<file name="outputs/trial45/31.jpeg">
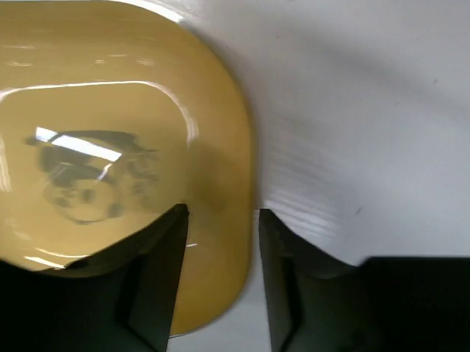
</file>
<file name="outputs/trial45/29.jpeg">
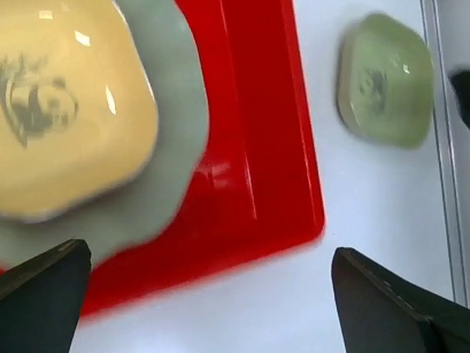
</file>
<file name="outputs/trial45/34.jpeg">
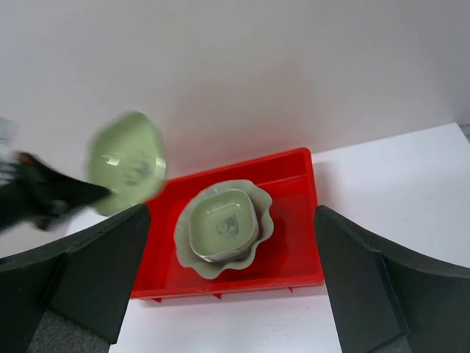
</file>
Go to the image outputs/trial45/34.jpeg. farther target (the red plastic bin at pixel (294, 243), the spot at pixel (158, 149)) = red plastic bin at pixel (294, 243)
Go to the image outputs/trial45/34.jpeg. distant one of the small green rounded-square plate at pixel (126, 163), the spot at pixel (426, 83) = spot at pixel (426, 83)
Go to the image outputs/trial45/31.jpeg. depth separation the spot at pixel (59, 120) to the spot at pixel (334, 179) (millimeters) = 24
